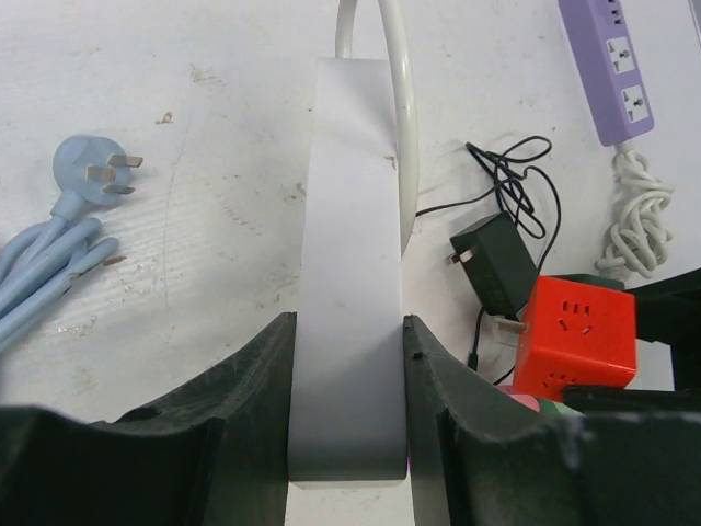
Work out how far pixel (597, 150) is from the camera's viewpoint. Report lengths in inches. Seen from the camera, pixel (597, 150) lies at a depth of 18.8 in.
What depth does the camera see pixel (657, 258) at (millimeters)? Pixel (657, 258) sits 434 mm from the camera.
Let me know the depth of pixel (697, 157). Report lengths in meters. Along the camera's viewing axis, pixel (697, 157) is 0.557 m out.
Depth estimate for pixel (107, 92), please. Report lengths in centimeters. Along the camera's viewing axis, pixel (107, 92) is 28.4 cm out.
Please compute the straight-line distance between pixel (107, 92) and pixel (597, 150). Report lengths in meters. The estimated distance from pixel (597, 150) to pixel (107, 92) is 0.442 m.
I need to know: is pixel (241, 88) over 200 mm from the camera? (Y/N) Y
